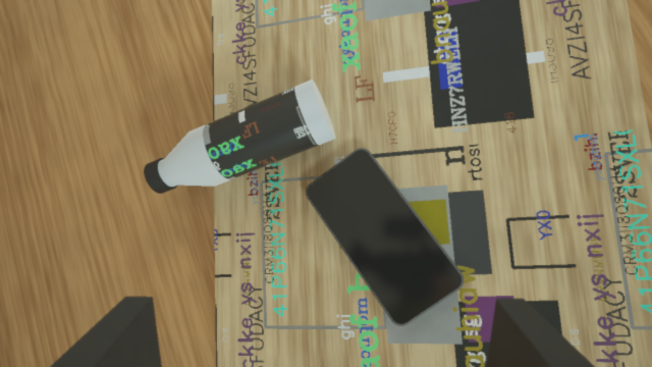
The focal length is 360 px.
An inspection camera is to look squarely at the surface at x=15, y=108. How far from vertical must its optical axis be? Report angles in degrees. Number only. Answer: 0
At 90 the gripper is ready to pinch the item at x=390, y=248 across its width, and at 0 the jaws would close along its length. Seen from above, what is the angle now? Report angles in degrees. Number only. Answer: 54
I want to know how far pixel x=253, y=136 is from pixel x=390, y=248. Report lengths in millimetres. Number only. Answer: 144
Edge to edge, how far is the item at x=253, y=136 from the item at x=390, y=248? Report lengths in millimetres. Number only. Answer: 19
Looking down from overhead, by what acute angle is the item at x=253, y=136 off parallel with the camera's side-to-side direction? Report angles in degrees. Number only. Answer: 19
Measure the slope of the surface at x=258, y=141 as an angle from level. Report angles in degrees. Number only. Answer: 29
